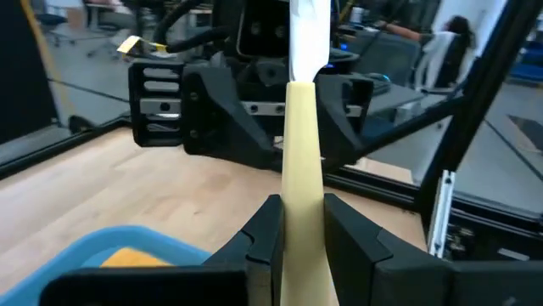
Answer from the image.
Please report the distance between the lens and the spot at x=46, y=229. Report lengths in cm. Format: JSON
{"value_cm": 39.5}
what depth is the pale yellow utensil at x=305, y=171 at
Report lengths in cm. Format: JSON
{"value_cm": 10.4}
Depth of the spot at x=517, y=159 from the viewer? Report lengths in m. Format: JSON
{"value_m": 2.914}
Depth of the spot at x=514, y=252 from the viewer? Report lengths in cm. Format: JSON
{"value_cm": 50.7}
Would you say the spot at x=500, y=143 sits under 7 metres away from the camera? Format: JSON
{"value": true}
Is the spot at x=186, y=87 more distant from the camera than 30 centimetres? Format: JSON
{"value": false}
